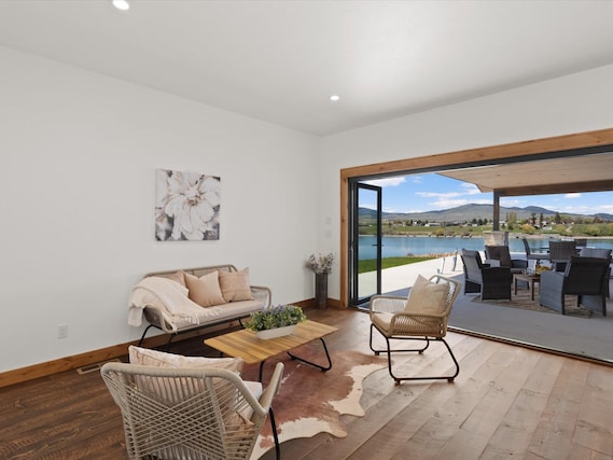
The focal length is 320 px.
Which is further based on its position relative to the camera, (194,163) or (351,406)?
(194,163)

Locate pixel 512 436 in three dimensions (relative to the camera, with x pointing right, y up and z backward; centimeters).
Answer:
(134, -135, -211)

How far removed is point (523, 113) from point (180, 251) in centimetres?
429

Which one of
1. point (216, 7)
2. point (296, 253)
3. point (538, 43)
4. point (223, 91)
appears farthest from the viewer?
point (296, 253)

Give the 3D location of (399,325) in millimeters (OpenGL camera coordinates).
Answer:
(856, -887, -2993)

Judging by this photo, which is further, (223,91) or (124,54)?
(223,91)

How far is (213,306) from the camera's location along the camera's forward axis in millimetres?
3665

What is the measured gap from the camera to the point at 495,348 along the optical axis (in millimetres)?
3690

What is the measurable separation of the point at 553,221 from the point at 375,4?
5.61 m

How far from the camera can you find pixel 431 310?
120 inches

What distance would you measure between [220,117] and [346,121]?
1.85 m

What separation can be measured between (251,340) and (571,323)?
14.5ft

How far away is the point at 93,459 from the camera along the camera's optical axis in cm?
189

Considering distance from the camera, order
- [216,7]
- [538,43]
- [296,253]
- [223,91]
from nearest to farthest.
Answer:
1. [216,7]
2. [538,43]
3. [223,91]
4. [296,253]

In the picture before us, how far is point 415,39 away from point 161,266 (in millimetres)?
3466

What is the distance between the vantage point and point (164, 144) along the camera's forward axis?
377cm

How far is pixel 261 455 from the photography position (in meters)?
1.92

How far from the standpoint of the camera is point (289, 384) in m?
2.81

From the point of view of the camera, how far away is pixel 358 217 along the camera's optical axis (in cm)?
553

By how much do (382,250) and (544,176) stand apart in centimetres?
302

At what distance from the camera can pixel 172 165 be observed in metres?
3.84

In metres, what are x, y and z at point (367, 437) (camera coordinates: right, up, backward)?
(0.40, -1.35, -2.10)
